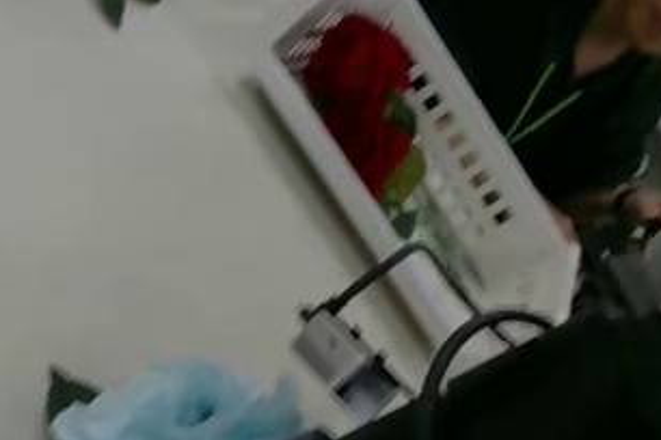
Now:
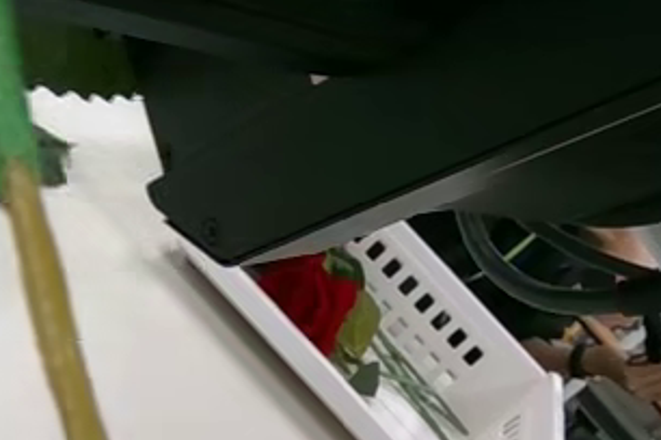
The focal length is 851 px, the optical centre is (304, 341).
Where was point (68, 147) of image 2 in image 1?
out of view
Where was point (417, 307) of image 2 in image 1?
[461, 163]
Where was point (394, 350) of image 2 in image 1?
[432, 201]
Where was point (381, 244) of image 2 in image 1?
[437, 98]
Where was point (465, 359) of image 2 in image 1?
[495, 218]
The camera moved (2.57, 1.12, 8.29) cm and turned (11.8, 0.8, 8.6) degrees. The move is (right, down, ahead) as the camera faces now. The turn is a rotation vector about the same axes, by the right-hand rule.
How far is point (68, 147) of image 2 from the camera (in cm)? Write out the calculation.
In image 1: out of view, so can't triangulate
Depth ≈ 68.7 cm
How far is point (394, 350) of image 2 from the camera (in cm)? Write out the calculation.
In image 1: (432, 201)
Lens distortion: small
Without the rotation = (432, 201) rotated by (-11.8, -0.8, -8.6) degrees = (409, 361)
Disparity in x = 409 - 394 = 15 px
Pixels from centre = 409 - 304 = 105 px
Depth = (focal length × move right - pixels from centre × move ahead) / disparity = (851 × 2.57 - 105 × 8.29) / 15 = (2187.07 - 870.45) / 15 = 1316.62 / 15 = 87.8 cm
